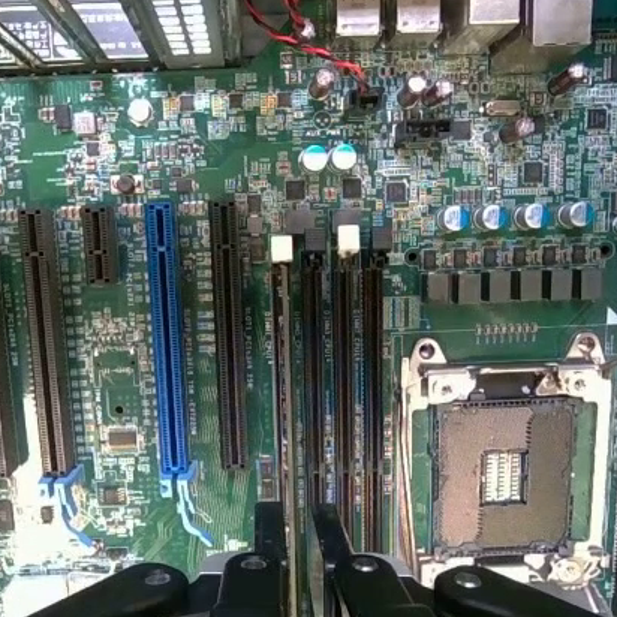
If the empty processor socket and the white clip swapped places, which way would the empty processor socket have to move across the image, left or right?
Left.
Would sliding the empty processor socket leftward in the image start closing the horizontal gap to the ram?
Yes.
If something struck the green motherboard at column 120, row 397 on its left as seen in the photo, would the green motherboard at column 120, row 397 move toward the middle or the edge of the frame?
The middle.
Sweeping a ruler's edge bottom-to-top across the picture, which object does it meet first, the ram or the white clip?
The ram.
